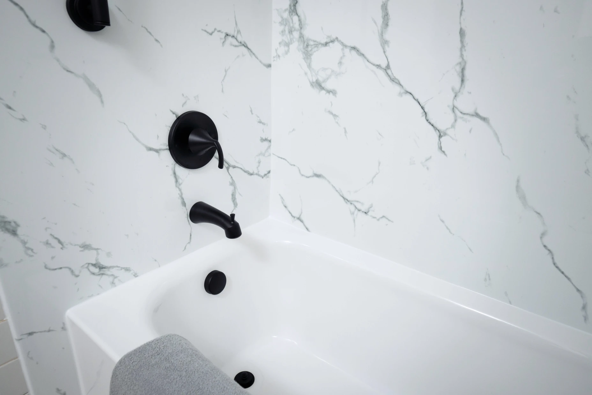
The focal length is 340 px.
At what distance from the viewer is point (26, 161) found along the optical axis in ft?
1.94

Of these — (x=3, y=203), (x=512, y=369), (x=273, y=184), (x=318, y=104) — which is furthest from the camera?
(x=273, y=184)

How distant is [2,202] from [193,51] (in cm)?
51

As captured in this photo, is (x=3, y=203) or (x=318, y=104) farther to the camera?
(x=318, y=104)

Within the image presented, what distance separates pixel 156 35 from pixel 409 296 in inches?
34.0

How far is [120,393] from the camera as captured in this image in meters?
0.53

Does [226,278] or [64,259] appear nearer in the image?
[64,259]

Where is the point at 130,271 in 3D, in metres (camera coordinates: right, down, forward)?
(-0.40, 0.18, 0.81)

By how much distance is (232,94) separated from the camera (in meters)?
0.95

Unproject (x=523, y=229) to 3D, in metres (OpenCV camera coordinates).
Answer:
(0.49, 0.07, 0.73)

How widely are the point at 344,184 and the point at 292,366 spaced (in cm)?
58

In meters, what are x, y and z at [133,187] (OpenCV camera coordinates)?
(-0.37, -0.02, 0.77)

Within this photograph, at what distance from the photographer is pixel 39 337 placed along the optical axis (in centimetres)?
67

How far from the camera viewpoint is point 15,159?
577 mm

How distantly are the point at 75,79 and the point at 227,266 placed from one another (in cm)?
59

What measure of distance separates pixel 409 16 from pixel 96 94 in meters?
0.69

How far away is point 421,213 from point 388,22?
47 cm

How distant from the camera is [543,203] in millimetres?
698

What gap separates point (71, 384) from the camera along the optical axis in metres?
0.74

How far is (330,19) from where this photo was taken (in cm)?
88

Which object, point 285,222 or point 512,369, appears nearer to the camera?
point 512,369

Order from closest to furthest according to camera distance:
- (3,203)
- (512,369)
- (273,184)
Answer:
(3,203) < (512,369) < (273,184)

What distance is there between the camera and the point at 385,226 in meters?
0.93
